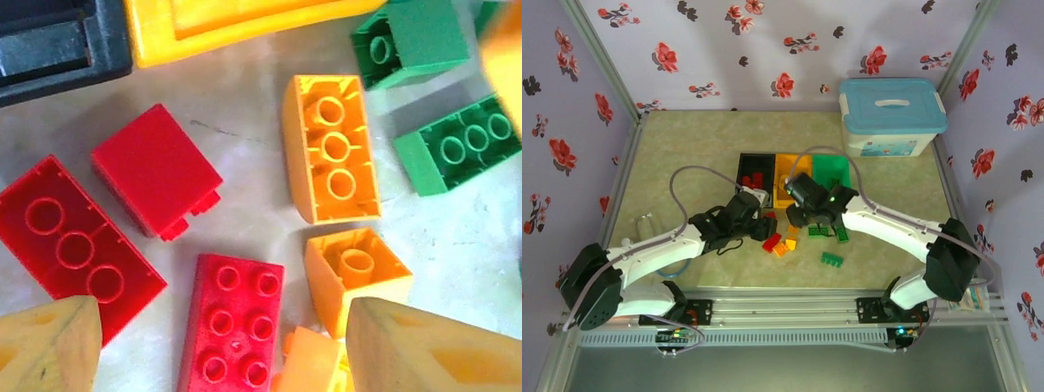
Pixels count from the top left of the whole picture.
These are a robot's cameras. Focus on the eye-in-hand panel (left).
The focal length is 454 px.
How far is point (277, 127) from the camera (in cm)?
21.3
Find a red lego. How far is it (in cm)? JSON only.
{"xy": [230, 340], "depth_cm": 16.8}
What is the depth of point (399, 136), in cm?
22.9
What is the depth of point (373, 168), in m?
0.194
